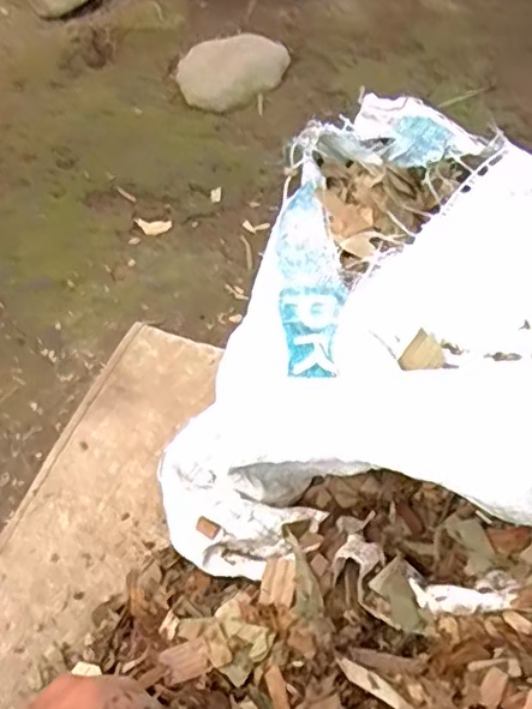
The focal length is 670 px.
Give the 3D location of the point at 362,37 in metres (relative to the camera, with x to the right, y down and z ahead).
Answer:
(0.166, -0.573, 1.295)

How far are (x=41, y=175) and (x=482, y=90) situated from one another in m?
0.736

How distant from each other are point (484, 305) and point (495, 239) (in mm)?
56

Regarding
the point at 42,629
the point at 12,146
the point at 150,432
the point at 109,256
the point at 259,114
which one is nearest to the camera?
the point at 42,629

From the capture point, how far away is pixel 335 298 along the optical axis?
0.661 m

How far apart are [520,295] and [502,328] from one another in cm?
3.0

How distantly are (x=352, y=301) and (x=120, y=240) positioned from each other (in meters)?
0.395

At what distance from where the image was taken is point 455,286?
614mm

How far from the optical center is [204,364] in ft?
2.563

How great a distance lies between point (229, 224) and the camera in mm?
952

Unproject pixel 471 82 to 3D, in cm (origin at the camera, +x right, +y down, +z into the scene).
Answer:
(33.2, -44.9, 120.5)

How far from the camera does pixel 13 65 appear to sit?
1127mm

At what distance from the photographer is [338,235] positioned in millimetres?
675

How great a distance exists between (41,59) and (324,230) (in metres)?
0.746

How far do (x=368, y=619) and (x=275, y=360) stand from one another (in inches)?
10.16

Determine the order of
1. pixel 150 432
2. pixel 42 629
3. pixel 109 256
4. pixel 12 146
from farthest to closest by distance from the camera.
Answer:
pixel 12 146, pixel 109 256, pixel 150 432, pixel 42 629

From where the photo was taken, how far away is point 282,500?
617mm

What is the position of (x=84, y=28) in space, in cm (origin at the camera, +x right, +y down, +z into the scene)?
(-32.9, -58.2, 120.6)

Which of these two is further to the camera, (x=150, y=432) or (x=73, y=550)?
(x=150, y=432)

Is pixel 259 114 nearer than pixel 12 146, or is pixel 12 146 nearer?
pixel 12 146

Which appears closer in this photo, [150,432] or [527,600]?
[527,600]

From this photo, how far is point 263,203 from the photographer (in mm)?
982

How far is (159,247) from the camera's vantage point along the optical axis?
918 millimetres
